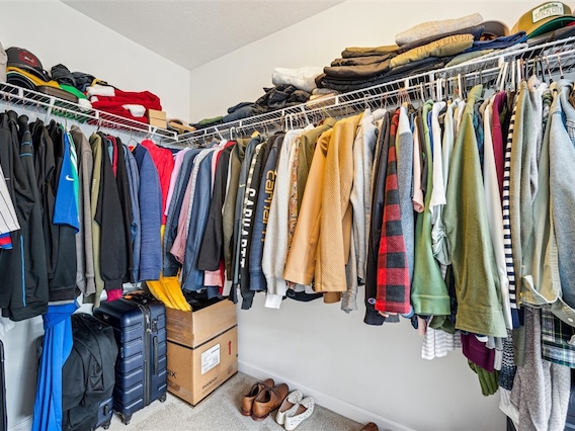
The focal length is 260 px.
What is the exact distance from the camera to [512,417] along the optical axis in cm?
80

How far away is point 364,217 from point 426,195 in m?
0.19

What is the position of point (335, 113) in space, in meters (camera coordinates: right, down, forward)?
(0.26, -0.55, 1.41)

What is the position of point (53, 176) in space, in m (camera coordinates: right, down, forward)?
(-0.99, -0.16, 1.04)

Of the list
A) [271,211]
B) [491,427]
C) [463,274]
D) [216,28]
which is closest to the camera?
[463,274]

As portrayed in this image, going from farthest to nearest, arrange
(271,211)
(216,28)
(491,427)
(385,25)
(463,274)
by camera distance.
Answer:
(216,28)
(385,25)
(491,427)
(271,211)
(463,274)

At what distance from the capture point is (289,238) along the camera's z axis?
99 centimetres

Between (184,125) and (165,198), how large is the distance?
83cm

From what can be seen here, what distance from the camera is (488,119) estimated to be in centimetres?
78

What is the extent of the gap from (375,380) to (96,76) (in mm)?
2662

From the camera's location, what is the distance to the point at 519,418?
755 millimetres

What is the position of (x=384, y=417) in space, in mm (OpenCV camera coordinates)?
(545, 1149, 1484)

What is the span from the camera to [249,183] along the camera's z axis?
3.58 ft

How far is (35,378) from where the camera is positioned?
55.5 inches

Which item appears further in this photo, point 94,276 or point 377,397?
point 377,397

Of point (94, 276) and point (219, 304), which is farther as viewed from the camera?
point (219, 304)

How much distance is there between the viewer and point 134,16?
66.4 inches

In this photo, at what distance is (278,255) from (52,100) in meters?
1.37

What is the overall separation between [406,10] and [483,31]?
0.55 m

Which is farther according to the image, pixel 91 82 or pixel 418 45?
pixel 91 82

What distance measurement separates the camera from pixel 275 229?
39.2 inches

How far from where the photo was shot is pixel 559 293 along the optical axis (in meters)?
0.64

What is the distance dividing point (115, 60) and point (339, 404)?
2809mm
